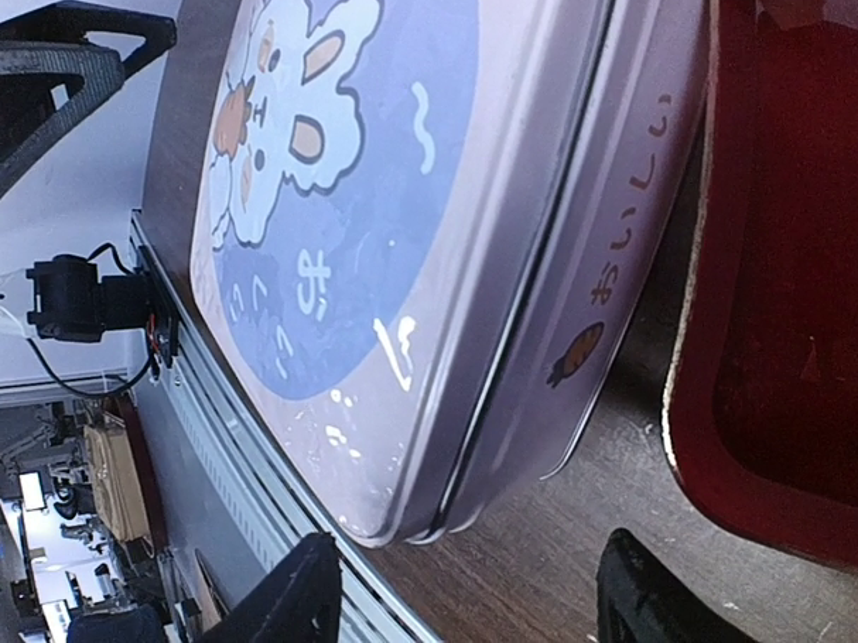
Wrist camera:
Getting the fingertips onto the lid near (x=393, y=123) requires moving 1 cm left, 8 cm up and 3 cm forward.
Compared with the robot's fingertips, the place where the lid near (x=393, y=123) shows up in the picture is higher.
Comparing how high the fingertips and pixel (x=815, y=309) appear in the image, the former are lower.
